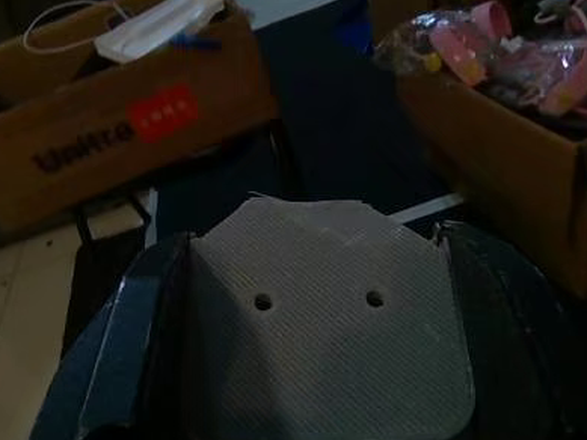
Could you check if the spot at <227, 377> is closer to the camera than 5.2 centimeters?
No.
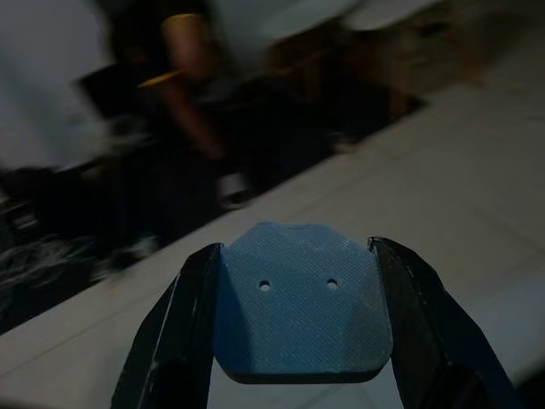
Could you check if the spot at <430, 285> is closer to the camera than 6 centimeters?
No.
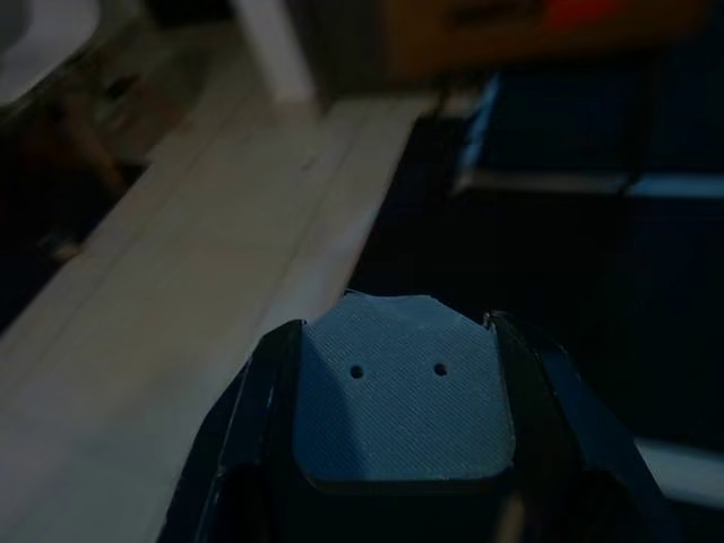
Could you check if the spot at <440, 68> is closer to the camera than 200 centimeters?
Yes.
